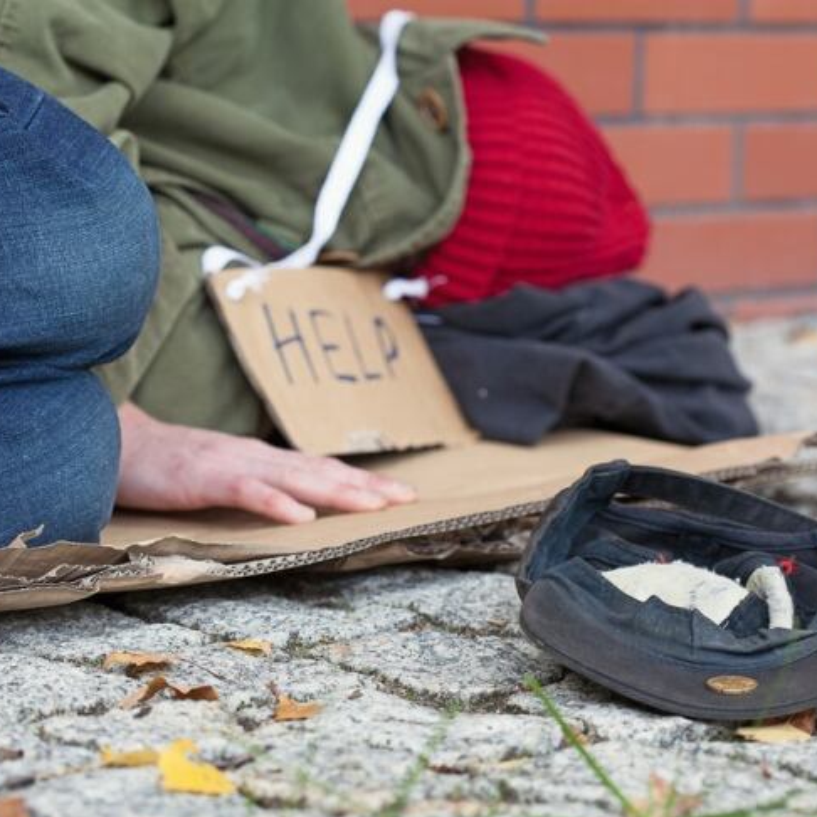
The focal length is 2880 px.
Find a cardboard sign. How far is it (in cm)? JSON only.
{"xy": [338, 362], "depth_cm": 201.4}
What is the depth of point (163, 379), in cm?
195.3
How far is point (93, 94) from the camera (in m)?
1.857
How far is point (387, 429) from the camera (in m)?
2.005
